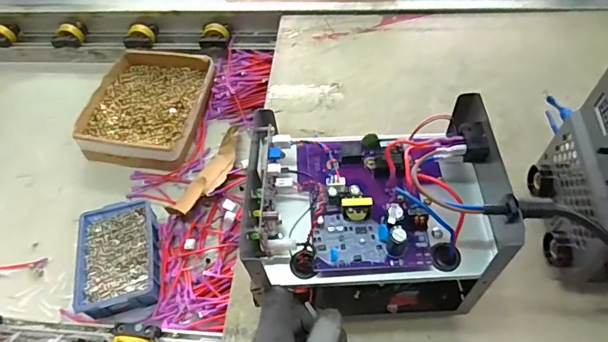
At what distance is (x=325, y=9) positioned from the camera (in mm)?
787

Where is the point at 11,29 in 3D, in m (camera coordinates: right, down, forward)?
(-0.579, -0.279, 0.864)

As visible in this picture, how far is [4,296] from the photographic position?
60.9 centimetres

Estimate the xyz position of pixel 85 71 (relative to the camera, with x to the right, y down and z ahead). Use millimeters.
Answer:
(-423, -191, 844)

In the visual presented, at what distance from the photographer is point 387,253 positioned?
0.365 meters

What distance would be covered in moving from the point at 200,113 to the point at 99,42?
0.286 m

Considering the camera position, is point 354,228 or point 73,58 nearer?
point 354,228

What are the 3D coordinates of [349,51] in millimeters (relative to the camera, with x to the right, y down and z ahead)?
(74, -196, 716)

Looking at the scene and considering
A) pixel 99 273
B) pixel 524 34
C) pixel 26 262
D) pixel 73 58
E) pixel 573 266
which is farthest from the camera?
pixel 73 58

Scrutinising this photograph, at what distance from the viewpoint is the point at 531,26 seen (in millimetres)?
707

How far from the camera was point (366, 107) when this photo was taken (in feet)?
2.128

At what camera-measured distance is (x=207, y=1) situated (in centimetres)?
82.8

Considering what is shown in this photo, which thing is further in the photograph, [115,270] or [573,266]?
[115,270]

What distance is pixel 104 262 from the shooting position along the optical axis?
1.921 ft

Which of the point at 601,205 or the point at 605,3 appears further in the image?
the point at 605,3

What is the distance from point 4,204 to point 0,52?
348mm

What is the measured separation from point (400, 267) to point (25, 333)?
0.481m

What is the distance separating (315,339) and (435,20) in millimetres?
589

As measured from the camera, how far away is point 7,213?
682mm

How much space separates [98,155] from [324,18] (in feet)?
1.493

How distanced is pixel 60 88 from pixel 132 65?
0.491 feet

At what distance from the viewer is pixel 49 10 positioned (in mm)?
867

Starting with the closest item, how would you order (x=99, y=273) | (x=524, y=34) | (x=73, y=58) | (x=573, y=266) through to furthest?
(x=573, y=266)
(x=99, y=273)
(x=524, y=34)
(x=73, y=58)
